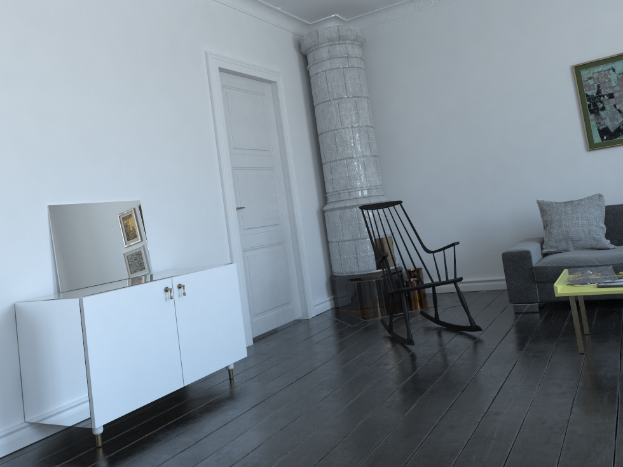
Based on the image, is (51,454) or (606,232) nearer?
(51,454)

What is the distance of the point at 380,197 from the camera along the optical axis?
5753 millimetres

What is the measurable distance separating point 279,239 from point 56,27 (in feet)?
8.97

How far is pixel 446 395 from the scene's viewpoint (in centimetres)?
289

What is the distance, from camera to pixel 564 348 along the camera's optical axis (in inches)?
133

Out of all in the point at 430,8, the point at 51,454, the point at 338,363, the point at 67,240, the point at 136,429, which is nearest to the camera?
the point at 51,454

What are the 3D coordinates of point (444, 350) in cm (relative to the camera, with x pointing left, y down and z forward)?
(-85, 74, 373)

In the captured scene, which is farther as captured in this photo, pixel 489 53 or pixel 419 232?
pixel 419 232

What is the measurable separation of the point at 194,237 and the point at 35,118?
1468mm

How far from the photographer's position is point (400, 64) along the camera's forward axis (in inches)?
233

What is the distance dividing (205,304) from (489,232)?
3285mm

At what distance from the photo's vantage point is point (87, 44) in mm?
3545

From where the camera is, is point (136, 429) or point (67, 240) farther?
point (67, 240)

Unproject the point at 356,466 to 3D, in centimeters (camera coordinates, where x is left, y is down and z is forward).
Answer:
(-17, 88, 226)

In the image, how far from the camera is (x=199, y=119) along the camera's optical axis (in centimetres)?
444

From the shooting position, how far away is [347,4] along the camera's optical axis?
558 cm

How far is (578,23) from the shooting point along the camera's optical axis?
504cm

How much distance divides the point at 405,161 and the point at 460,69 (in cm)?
112

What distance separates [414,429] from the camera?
2.53 meters

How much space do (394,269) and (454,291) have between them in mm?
683

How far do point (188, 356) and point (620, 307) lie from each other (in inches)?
122

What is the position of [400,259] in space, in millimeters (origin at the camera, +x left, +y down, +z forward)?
(-962, 276, 6157)

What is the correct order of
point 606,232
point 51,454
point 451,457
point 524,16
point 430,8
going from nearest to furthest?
point 451,457, point 51,454, point 606,232, point 524,16, point 430,8
